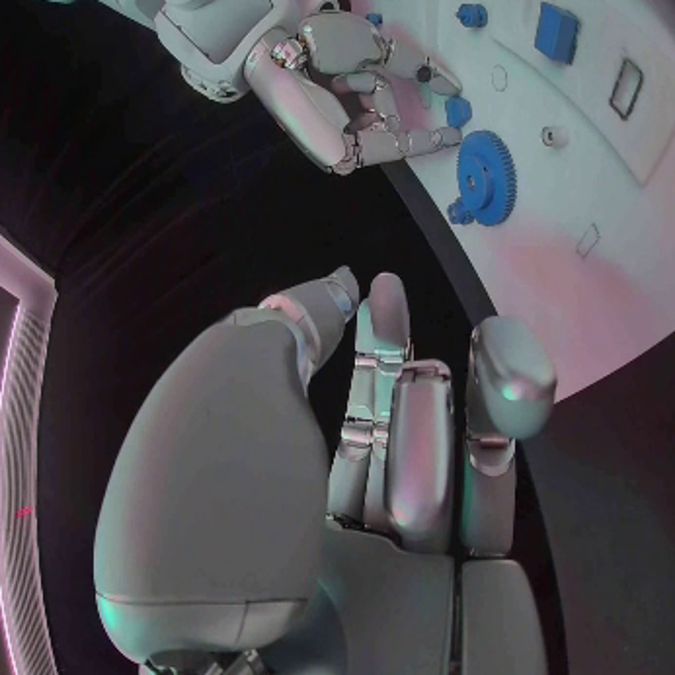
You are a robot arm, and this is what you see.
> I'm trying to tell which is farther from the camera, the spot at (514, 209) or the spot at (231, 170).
spot at (231, 170)
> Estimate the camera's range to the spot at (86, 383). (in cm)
72.9
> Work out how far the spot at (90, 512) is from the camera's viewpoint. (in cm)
55.3
